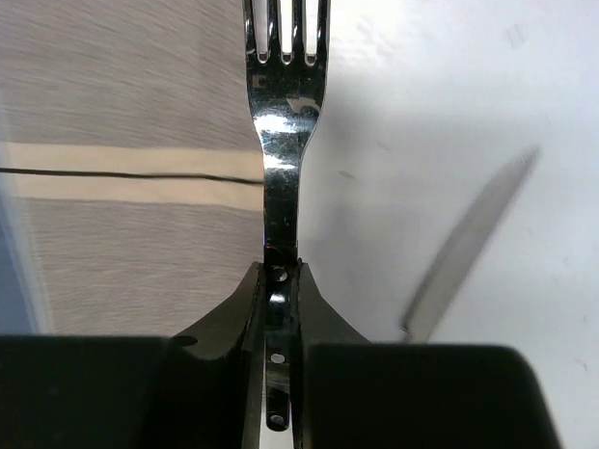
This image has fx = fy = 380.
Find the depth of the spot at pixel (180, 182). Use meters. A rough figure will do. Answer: 0.19 m
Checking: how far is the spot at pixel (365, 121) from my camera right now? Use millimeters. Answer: 171 mm
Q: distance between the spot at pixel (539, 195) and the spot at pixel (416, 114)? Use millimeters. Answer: 71 mm
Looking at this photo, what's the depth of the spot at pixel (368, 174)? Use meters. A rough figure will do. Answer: 0.18 m
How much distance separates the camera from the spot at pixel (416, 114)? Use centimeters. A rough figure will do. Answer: 17 cm
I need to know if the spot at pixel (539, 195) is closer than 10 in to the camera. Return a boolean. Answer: true
